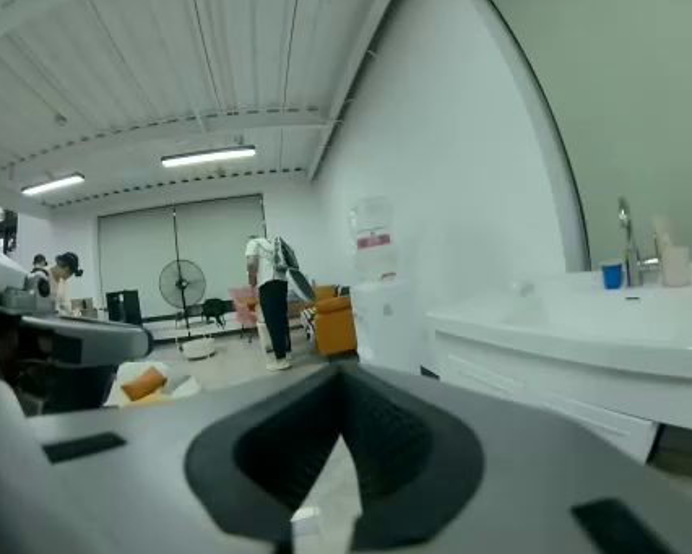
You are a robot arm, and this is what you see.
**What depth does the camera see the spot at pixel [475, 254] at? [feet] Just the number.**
3.9

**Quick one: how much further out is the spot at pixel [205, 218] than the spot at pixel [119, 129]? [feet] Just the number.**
6.9

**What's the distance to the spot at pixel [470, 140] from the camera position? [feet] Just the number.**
3.4

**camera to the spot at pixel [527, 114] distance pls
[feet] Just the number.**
2.3

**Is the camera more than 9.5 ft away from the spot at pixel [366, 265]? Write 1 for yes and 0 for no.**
0

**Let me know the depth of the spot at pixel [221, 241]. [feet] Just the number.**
13.5

